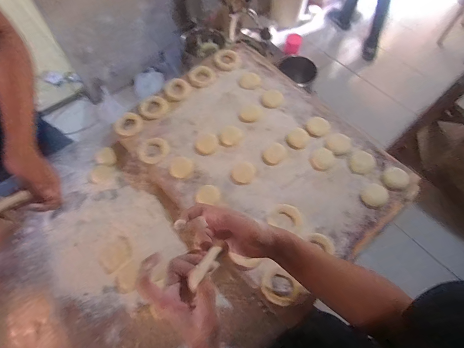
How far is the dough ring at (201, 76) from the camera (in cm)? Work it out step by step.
Edge pixels: (187, 76), (215, 76)
Physical size ≈ 7.2 cm
Apparent size = 215 - 187 = 28 px
Focal length ≈ 280 px
Depth = focal length · physical size / apparent size = 280 · 7.2 / 28 = 72.0 cm
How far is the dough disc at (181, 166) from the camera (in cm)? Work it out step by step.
Edge pixels: (168, 167), (194, 167)
Physical size ≈ 5.6 cm
Apparent size = 194 - 168 = 26 px
Depth = focal length · physical size / apparent size = 280 · 5.6 / 26 = 60.3 cm
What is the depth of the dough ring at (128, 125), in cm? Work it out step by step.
Edge pixels: (113, 124), (143, 124)
Physical size ≈ 7.1 cm
Apparent size = 143 - 113 = 30 px
Depth = focal length · physical size / apparent size = 280 · 7.1 / 30 = 66.3 cm
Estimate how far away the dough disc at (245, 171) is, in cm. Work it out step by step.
Edge pixels: (230, 172), (256, 172)
Physical size ≈ 5.5 cm
Apparent size = 256 - 230 = 26 px
Depth = focal length · physical size / apparent size = 280 · 5.5 / 26 = 59.2 cm
